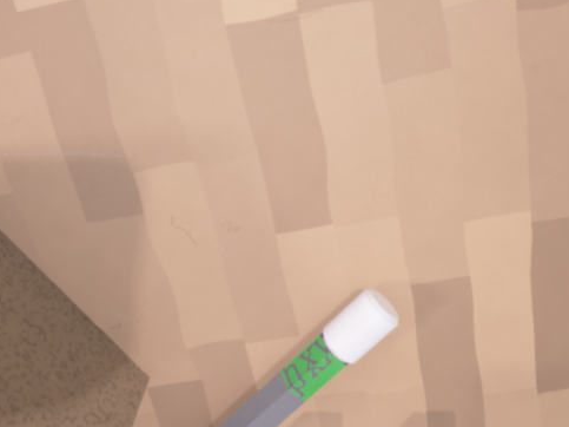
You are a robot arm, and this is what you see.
The image puts the pencil at column 280, row 396 at a depth of 12.2 centimetres.
The depth of the spot at pixel column 377, row 402 is 13.3 centimetres.
From where the picture was taken, the spot at pixel column 483, row 189 is about 11.4 centimetres away.
